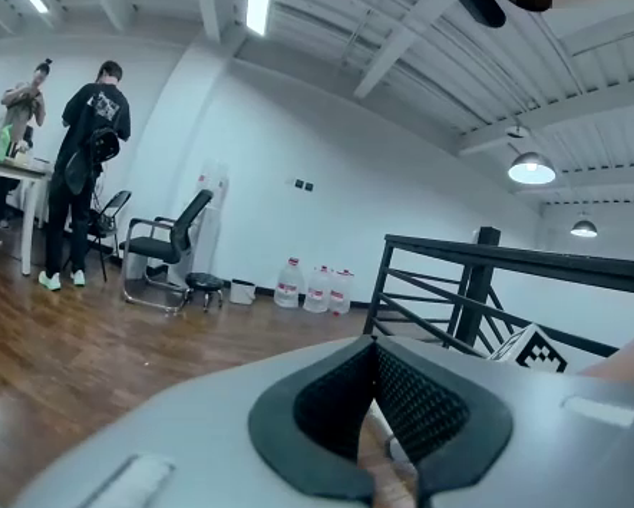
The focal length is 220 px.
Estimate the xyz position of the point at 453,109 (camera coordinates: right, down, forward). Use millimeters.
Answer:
(1734, -1935, 2115)

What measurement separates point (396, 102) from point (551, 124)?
196.5 centimetres

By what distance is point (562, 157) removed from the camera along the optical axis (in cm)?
173.9

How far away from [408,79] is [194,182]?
2690 mm

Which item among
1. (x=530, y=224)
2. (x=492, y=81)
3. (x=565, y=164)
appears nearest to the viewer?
(x=492, y=81)

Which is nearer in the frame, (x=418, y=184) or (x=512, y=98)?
(x=512, y=98)

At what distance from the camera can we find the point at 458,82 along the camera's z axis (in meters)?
1.644

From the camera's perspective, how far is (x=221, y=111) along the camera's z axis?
209.1 cm

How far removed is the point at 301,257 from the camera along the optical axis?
252.7cm

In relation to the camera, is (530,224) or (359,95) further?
(530,224)

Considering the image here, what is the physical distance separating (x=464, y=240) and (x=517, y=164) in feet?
5.687

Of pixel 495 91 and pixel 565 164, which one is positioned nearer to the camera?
pixel 495 91

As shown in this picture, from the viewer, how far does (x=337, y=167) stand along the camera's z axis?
2428 mm

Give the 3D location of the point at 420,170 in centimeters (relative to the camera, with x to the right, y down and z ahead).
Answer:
(140.4, -116.9, 260.7)

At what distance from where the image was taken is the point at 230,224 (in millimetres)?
2323

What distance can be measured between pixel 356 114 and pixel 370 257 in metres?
1.837

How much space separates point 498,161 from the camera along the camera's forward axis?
9.073 feet

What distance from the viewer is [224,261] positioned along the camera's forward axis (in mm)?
2373

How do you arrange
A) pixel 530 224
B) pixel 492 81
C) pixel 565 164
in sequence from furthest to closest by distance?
1. pixel 530 224
2. pixel 565 164
3. pixel 492 81

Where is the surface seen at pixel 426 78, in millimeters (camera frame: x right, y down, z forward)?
(1162, -2041, 1803)

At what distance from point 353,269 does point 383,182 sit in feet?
3.825

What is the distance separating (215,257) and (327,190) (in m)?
1.445

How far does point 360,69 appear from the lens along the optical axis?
2.067m
